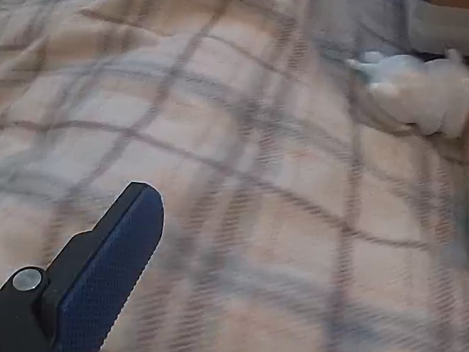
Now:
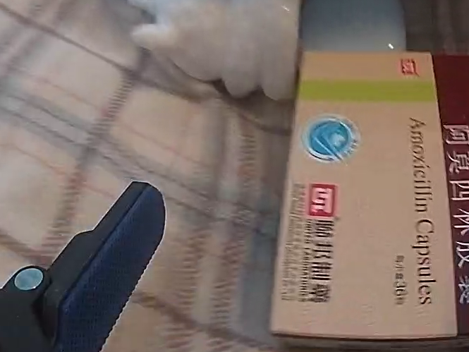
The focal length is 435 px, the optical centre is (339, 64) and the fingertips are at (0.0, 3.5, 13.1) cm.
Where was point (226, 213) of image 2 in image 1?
[436, 203]
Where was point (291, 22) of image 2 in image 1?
out of view
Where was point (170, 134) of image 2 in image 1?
[389, 156]
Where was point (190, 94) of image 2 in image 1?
[394, 131]
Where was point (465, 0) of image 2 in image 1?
out of view
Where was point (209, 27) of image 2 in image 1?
[417, 87]
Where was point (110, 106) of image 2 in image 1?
[354, 135]
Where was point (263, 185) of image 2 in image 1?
[453, 187]
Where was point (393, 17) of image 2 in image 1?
out of view
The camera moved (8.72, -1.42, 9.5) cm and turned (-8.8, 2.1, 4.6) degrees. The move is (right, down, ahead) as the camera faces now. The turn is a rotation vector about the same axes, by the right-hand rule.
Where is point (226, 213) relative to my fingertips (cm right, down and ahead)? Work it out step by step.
Same point in image 1: (436, 203)
Lens distortion: too large to triangulate
Depth ≈ 13.8 cm
Right of the camera ≈ -3.9 cm
Down from the camera ≈ 5.1 cm
From the fingertips = (right, down, depth) − fingertips = (-3.9, 5.1, 13.8) − (0.0, 3.5, 13.1) = (-3.9, 1.6, 0.7) cm
Is that point where the fingertips would close? maybe
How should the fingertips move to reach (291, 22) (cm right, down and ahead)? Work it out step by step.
Same point in image 1: out of view, so can't triangulate
Depth ≈ 16.4 cm
Right of the camera = (x − centre x) × depth ÷ focal length = (291 − 339) × 16.4 ÷ 435 = -1.8 cm
Down from the camera = (y − centre y) × depth ÷ focal length = (22 − 64) × 16.4 ÷ 435 = -1.6 cm
From the fingertips = (right, down, depth) − fingertips = (-1.8, -1.6, 16.4) − (0.0, 3.5, 13.1) = (-1.8, -5.1, 3.3) cm
Is that point where the fingertips would close? no
